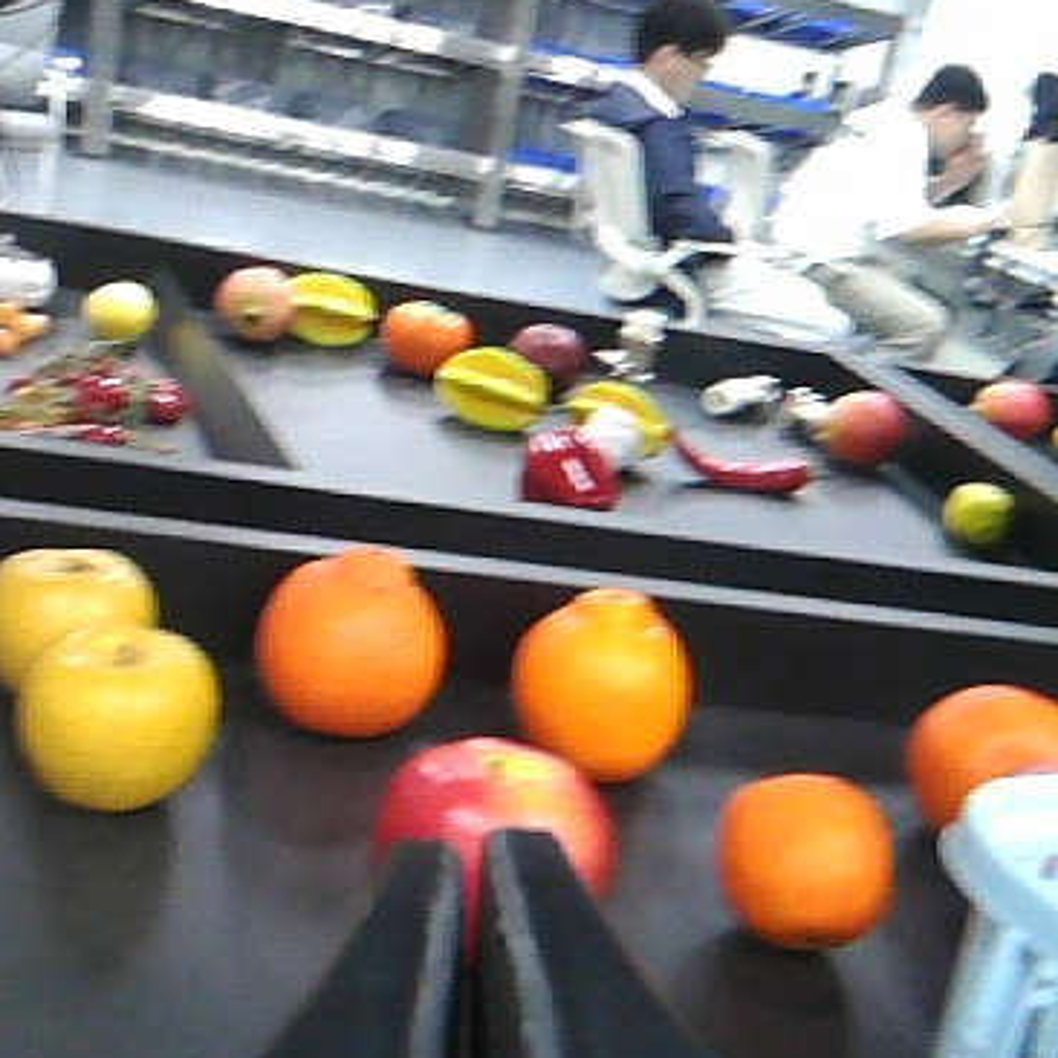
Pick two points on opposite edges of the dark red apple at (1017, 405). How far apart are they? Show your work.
Physical size ≈ 8.7 cm
Endpoints: (984, 386), (1051, 426)
Size in the image = √((1051 - 984)² + (426 - 386)²) = 78 px
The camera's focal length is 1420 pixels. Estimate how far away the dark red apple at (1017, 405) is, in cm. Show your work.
Distance = focal length · physical size / size in the image = 1420 · 8.7 / 78 = 158.4 cm
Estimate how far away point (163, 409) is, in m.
1.154
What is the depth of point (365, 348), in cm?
154.0
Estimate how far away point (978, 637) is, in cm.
88.6
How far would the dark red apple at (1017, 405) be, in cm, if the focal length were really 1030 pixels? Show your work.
Distance = focal length · physical size / size in the image = 1030 · 8.7 / 78 = 114.9 cm
